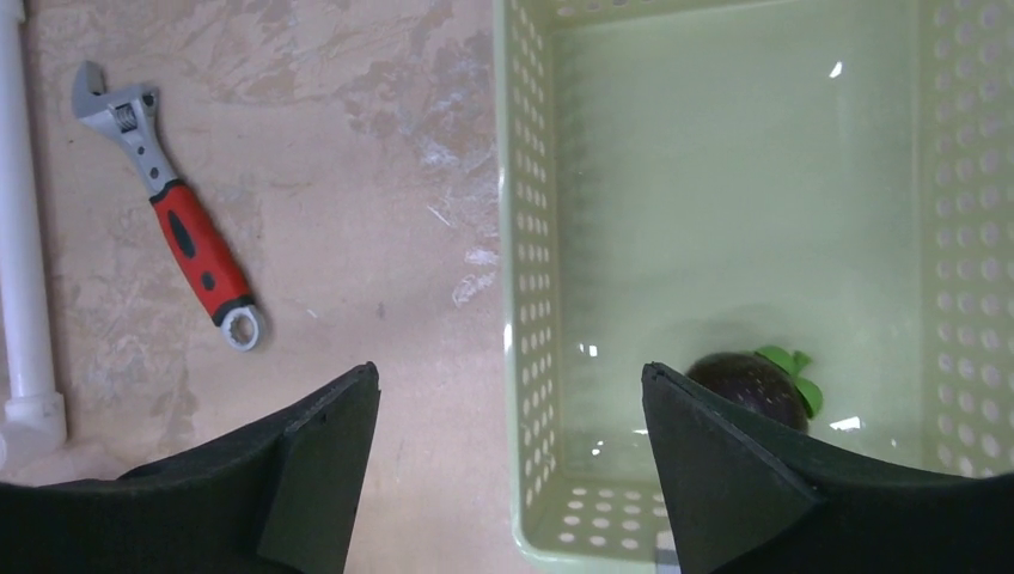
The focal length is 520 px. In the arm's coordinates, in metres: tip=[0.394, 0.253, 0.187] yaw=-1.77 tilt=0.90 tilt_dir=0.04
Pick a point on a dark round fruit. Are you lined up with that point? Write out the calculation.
Dark round fruit: pixel (737, 376)
Spot straight below the gripper: (593, 352)
Offset right in the image ≈ 0.074 m
Offset up in the image ≈ -0.008 m
Image right, in the arm's axes = (cos(yaw), sin(yaw)) = (cos(-1.77), sin(-1.77)) = (-0.198, -0.980)
Image up, in the arm's axes = (-sin(yaw), cos(yaw)) = (0.980, -0.198)
Move = offset right × image right + offset up × image up = 0.074 × (-0.198, -0.980) + (-0.008) × (0.980, -0.198) = (-0.022, -0.071) m
New position = tip + move = (0.394, 0.253) + (-0.022, -0.071) = (0.372, 0.182) m
Length of the move = √((-0.022)² + (-0.071)²) = 0.074 m
Lined up (within 0.02 m)? 0.074 ≥ 0.02, so no
